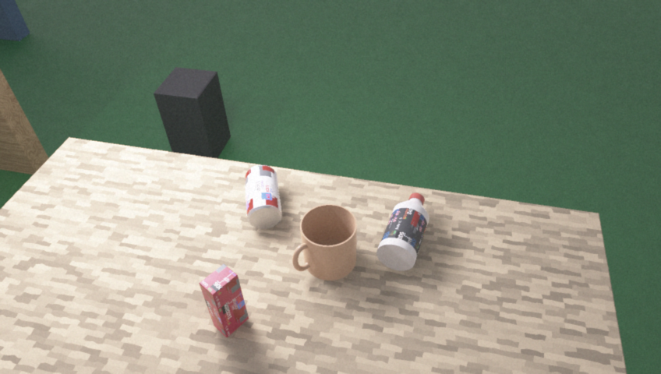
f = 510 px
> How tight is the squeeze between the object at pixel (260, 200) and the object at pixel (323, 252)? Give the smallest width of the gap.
~7.4 cm
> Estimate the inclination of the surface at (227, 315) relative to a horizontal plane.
~90°
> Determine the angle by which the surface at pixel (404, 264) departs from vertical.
~0°
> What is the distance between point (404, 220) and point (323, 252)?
~16.3 cm
